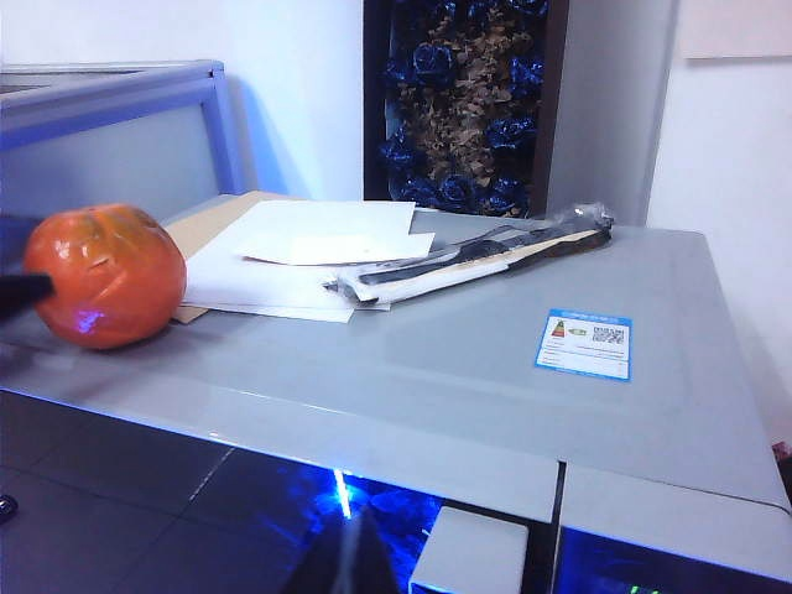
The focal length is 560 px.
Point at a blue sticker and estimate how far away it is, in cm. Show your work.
Location: (584, 344)
Opposite edges: (541, 336), (631, 350)
Apparent span = √((631 − 541)² + (350 − 336)²) = 91 px
Real span ≈ 4.5 cm
Distance = focal length × real span / apparent span = 560 × 4.5 / 91 = 27.7 cm
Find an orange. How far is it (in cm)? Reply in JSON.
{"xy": [107, 274], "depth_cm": 27.3}
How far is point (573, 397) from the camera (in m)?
0.257
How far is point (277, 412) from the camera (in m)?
0.254
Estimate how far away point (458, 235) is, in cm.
44.1
